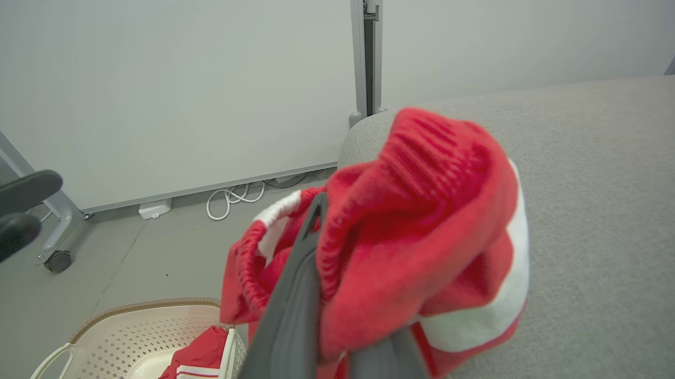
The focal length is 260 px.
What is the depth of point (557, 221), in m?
0.224
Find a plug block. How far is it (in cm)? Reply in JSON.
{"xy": [155, 208], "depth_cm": 84.5}
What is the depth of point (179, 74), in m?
0.617
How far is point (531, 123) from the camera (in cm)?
35.1
